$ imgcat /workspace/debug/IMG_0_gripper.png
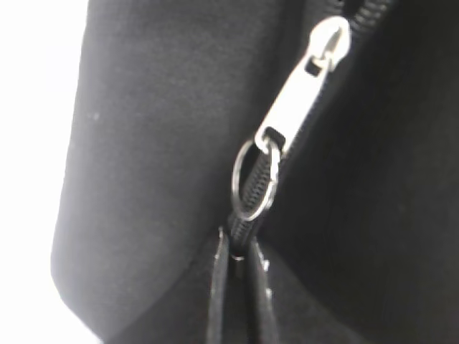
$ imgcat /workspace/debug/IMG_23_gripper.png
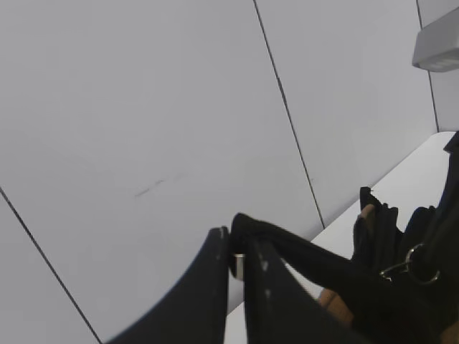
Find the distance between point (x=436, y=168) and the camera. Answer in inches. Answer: 27.6 in
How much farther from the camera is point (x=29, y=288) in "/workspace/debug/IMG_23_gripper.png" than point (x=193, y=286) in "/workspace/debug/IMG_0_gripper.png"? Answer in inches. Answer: 12.4 in
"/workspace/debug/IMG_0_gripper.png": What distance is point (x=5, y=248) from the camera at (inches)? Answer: 6.1 in
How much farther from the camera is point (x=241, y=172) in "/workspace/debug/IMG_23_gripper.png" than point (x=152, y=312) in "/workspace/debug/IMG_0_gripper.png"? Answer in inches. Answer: 18.4 in
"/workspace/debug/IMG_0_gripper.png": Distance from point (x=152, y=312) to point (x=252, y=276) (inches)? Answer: 1.1 in
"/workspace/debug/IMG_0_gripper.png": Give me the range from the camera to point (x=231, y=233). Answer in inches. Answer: 4.3 in
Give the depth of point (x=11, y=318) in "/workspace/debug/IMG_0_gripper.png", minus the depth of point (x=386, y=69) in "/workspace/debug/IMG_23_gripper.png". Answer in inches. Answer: -21.8 in
